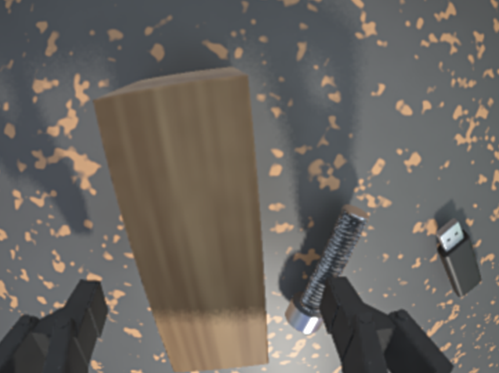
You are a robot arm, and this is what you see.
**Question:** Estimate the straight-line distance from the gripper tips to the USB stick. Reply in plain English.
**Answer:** The distance from the fingertips to the USB stick is 12.2cm.

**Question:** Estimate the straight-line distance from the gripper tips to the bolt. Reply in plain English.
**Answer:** The distance from the fingertips to the bolt is 4.9cm.

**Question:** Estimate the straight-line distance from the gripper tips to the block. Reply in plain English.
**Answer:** The distance from the fingertips to the block is 6.1cm.

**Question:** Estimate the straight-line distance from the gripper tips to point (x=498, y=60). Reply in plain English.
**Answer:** The distance from the fingertips to point (x=498, y=60) is 16.4cm.

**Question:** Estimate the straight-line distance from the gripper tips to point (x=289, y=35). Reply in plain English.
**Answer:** The distance from the fingertips to point (x=289, y=35) is 10.0cm.

